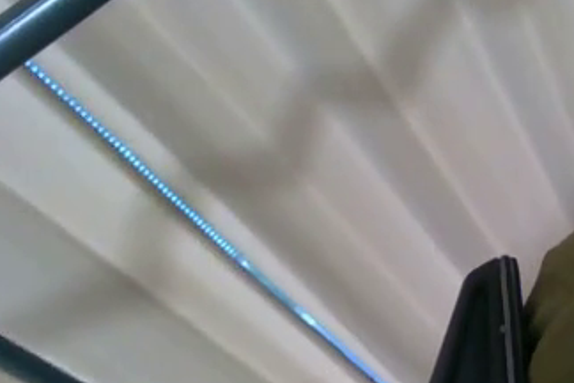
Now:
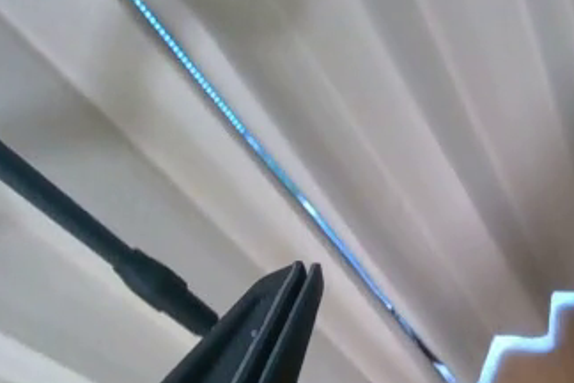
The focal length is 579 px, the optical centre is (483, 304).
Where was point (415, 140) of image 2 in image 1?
[426, 261]
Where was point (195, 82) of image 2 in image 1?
[215, 242]
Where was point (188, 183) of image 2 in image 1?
[214, 331]
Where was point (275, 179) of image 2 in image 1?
[295, 316]
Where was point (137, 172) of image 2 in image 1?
[166, 328]
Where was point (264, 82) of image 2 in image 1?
[279, 231]
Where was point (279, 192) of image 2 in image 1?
[300, 326]
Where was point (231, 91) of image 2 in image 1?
[248, 244]
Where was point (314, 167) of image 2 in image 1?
[332, 299]
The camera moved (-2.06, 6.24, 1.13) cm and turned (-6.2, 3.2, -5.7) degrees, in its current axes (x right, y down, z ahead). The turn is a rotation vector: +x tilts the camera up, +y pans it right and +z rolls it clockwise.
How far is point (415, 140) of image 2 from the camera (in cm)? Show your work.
Match in image 1: (426, 261)
Lens distortion: small
Corrected for the turn = (426, 261) rotated by (6.2, -3.2, 5.7) degrees = (400, 190)
Parallax in y = 190 - 140 = 50 px
Pixels from centre = 190 - 304 = -114 px
Depth = (focal length · move down - pixels from centre · move ahead) / parallax = (579 · 6.24 - (-114) · 1.13) / 50 = (3612.96 - (-128.82)) / 50 = 3741.78 / 50 = 74.8 cm
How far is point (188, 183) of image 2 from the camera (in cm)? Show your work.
Match in image 1: (214, 331)
Lens distortion: small
Corrected for the turn = (214, 331) rotated by (6.2, -3.2, 5.7) degrees = (174, 239)
Parallax in y = 239 - 183 = 56 px
Pixels from centre = 239 - 304 = -65 px
Depth = (focal length · move down - pixels from centre · move ahead) / parallax = (579 · 6.24 - (-65) · 1.13) / 56 = (3612.96 - (-73.45)) / 56 = 3686.41 / 56 = 65.8 cm
